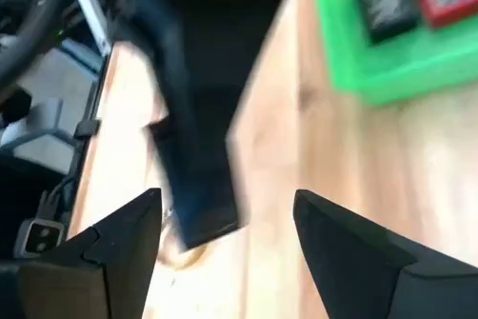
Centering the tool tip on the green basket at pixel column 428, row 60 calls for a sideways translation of 12 centimeters right.
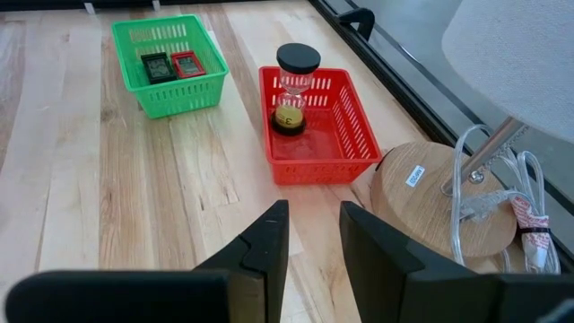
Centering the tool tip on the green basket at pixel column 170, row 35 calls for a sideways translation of 18 centimeters left.
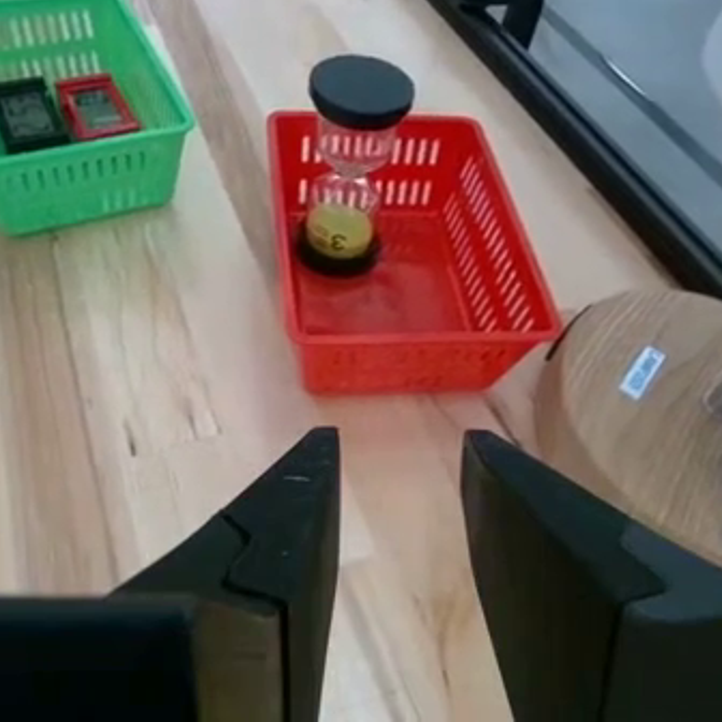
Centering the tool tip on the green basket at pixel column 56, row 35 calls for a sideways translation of 18 centimeters left.
